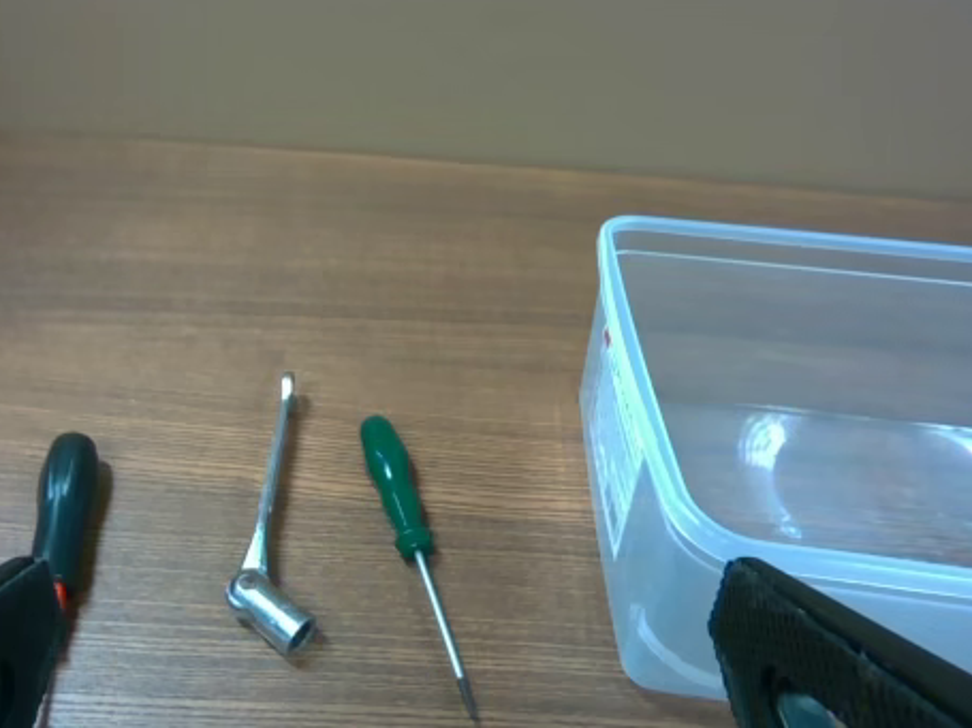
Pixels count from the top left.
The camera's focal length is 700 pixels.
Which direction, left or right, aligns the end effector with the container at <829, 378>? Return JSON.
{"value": "right"}
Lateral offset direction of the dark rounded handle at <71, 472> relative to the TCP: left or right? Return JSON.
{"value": "left"}
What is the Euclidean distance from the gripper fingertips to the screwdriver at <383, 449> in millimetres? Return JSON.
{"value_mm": 216}
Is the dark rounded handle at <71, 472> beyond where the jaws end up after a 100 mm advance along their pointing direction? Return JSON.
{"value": true}
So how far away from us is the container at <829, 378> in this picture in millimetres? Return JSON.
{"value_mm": 333}
